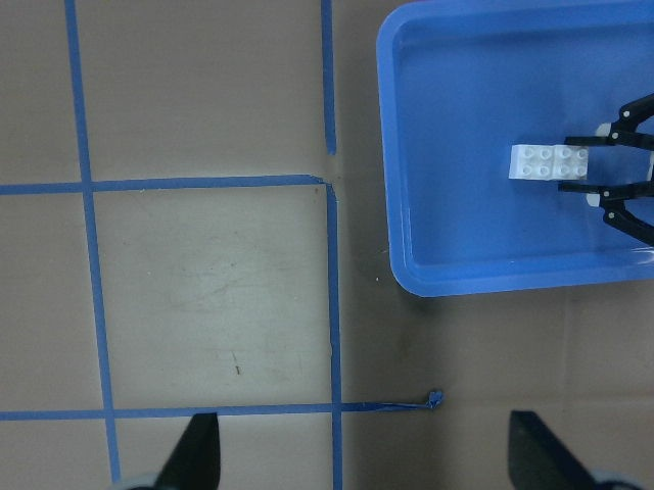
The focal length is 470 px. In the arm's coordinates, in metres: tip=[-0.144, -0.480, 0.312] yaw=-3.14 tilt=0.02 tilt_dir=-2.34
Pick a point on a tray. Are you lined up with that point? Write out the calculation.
Tray: at (480, 81)
Going straight down, the gripper lands at: (340, 271)
Gap right in the picture ~ 0.135 m
Gap up in the picture ~ 0.183 m
Picture right, in the arm's axes = (cos(yaw), sin(yaw)) = (cos(-3.14), sin(-3.14)) = (-1.000, -0.002)
Picture up, in the arm's axes = (-sin(yaw), cos(yaw)) = (0.002, -1.000)
Move = gap right * picture right + gap up * picture up = 0.135 * (-1.000, -0.002) + 0.183 * (0.002, -1.000) = (-0.135, -0.183) m
Goal = tip + move = (-0.144, -0.480) + (-0.135, -0.183) = (-0.279, -0.663) m
Length of the move = sqrt((-0.135)**2 + (-0.183)**2) = 0.227 m
Lined up (within 0.02 m)? 0.227 >= 0.02, so no
